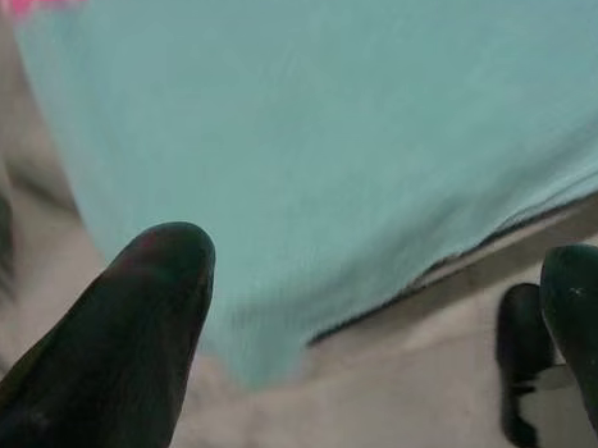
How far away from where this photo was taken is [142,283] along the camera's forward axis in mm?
78

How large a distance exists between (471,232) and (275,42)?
0.138 meters

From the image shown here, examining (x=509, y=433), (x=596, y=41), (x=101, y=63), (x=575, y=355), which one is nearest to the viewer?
(x=575, y=355)

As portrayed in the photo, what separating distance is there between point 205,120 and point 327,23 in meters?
0.081

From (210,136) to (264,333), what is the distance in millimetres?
107

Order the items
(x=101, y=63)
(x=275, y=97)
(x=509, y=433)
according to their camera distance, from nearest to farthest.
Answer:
(x=275, y=97), (x=101, y=63), (x=509, y=433)

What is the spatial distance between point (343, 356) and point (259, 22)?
507 mm

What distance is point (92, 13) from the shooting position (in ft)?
1.052

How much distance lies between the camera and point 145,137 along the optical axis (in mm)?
300

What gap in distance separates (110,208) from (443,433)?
51.5 centimetres

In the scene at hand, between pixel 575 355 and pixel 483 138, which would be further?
pixel 483 138

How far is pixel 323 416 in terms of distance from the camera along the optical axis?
2.295ft

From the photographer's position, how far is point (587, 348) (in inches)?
3.28

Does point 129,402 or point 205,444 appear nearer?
point 129,402

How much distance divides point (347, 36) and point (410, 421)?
544 mm

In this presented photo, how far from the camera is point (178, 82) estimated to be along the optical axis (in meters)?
0.292

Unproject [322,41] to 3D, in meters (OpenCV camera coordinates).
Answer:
(0.012, -0.091, 0.262)

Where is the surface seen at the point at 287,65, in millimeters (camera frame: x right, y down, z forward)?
(-6, -80, 268)

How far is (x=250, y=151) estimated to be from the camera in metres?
0.273

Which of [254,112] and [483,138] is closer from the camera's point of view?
[483,138]

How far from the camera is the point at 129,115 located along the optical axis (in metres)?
0.305

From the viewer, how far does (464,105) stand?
238mm

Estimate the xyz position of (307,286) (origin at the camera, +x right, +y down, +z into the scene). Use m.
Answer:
(0.005, 0.031, 0.258)
